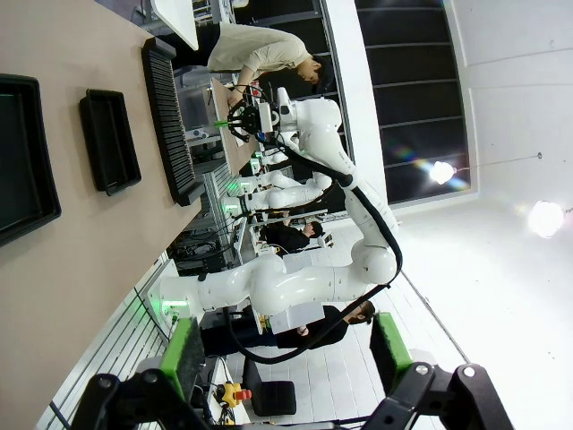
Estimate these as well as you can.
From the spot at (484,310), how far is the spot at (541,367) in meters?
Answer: 1.00 meters
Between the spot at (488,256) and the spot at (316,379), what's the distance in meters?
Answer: 2.73 meters
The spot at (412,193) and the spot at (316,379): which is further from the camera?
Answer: the spot at (412,193)
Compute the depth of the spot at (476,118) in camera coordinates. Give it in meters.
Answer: 4.68 meters
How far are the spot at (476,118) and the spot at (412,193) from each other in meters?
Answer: 1.79 meters
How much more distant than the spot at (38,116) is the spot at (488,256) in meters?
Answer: 3.37 meters
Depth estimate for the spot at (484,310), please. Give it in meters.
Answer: 2.92 meters
